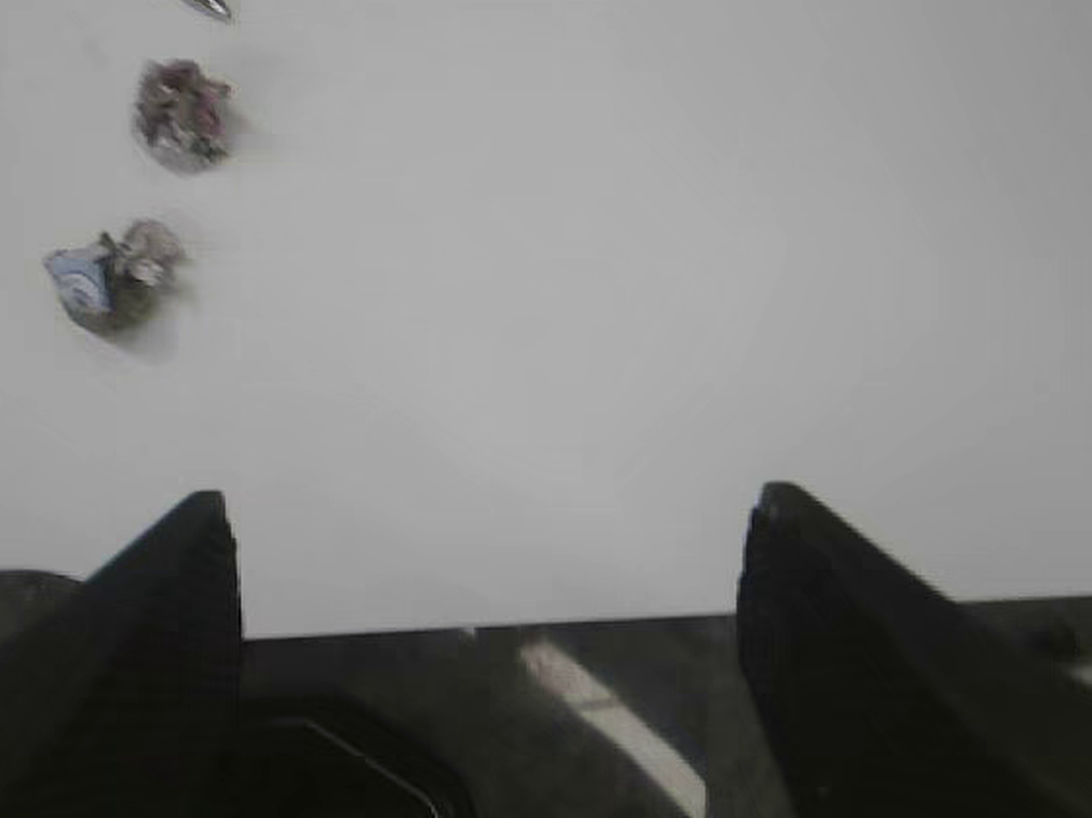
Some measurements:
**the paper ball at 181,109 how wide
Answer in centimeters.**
3.8 centimeters

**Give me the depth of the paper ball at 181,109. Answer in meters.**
0.319 meters

